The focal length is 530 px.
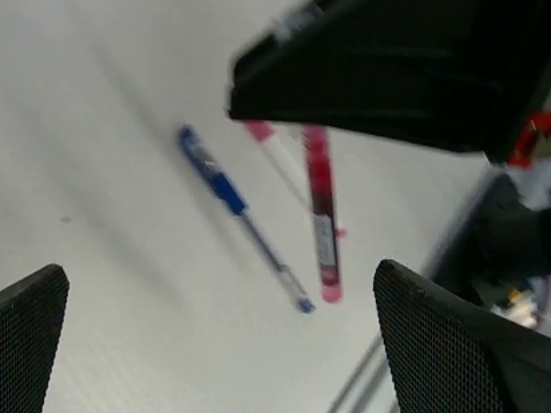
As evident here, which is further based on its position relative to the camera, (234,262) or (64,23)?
(234,262)

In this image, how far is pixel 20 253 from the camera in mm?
249

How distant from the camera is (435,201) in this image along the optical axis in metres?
0.50

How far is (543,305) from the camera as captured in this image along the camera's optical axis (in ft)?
1.90

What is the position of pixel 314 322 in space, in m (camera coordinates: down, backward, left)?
(0.081, -0.368, -0.026)

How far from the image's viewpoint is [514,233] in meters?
0.48

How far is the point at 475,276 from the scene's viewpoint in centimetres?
48.9

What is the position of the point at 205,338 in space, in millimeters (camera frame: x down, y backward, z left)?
(78, -307, 42)

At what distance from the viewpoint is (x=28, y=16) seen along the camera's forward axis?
27.8cm

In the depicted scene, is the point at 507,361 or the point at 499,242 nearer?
the point at 507,361

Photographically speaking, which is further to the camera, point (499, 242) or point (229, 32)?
point (499, 242)

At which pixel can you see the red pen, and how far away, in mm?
[321, 210], 209 mm

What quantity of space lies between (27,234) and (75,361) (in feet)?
0.23

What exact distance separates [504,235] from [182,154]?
12.23 inches

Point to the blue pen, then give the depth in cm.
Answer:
(242, 213), 34.4 cm

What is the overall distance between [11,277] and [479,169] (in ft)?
1.54

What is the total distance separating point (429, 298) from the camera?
0.12 m

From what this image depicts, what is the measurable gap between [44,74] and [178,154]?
90 millimetres

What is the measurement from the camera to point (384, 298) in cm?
14.4
